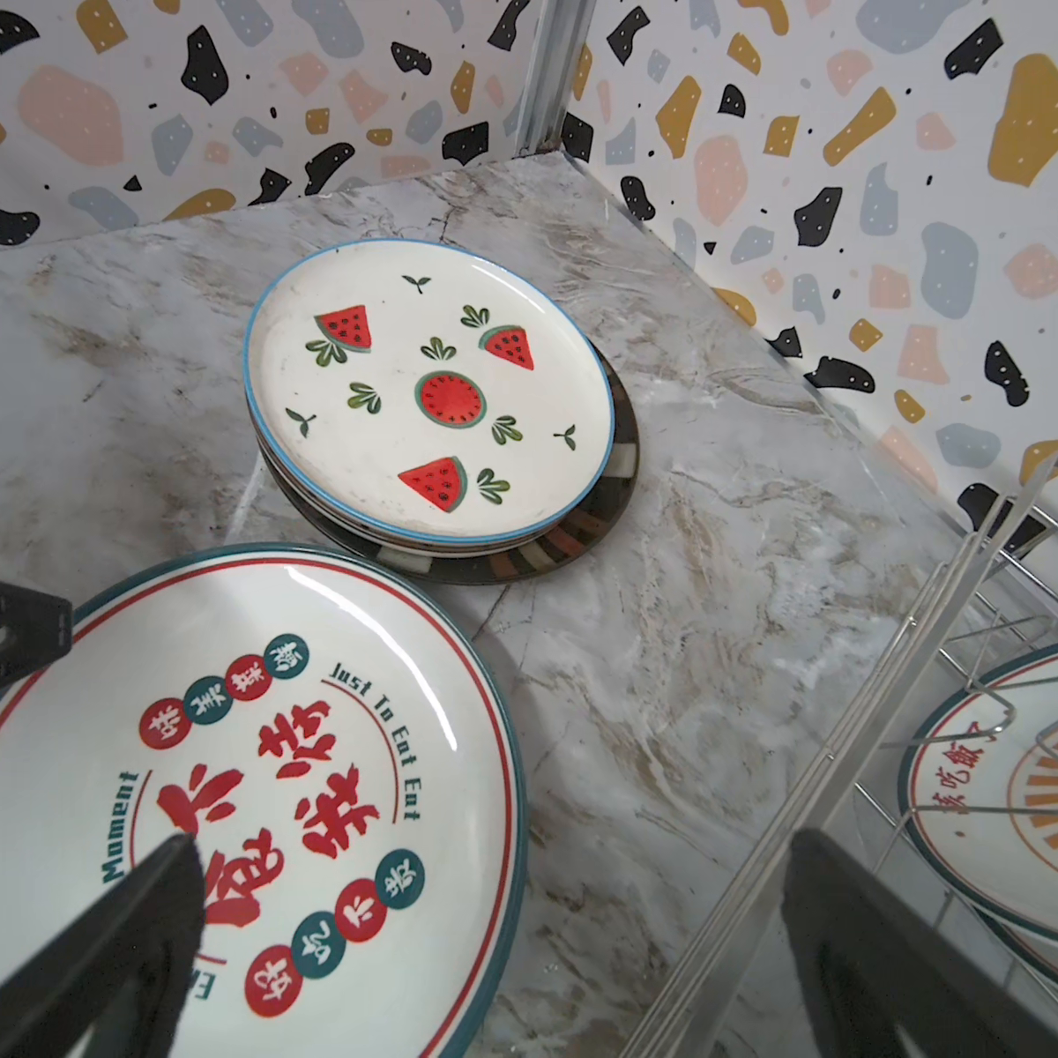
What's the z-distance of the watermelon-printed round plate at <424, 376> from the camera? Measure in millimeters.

about 340 millimeters

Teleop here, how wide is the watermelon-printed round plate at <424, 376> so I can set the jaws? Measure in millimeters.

about 202 millimeters

